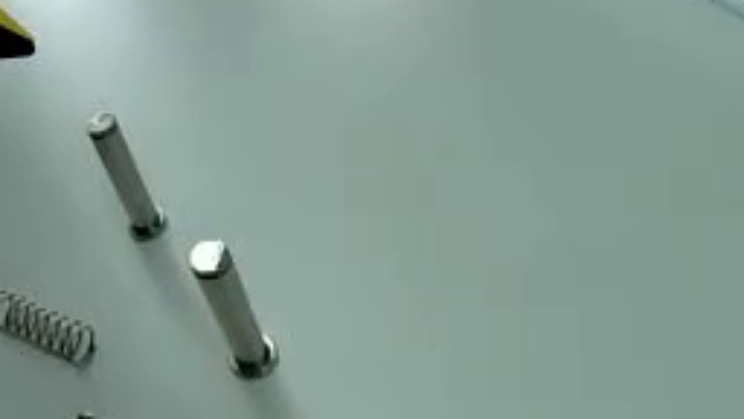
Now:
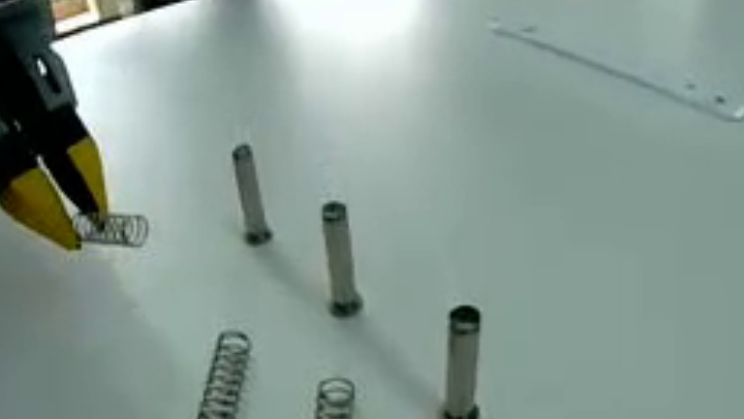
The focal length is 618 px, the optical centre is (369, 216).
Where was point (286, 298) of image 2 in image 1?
[179, 333]
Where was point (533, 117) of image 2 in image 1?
[545, 26]
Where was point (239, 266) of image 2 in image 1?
[125, 273]
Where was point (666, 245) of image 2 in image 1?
[723, 254]
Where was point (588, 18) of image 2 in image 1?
out of view
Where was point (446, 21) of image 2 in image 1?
out of view
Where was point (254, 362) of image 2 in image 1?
out of view
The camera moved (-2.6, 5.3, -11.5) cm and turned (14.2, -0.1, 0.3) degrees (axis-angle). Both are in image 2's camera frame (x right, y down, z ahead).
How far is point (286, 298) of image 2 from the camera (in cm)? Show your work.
In image 1: (179, 333)
Lens distortion: too large to triangulate
Estimated depth ≈ 31.4 cm
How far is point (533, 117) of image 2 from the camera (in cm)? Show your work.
In image 1: (545, 26)
Lens distortion: too large to triangulate
Estimated depth ≈ 47.0 cm
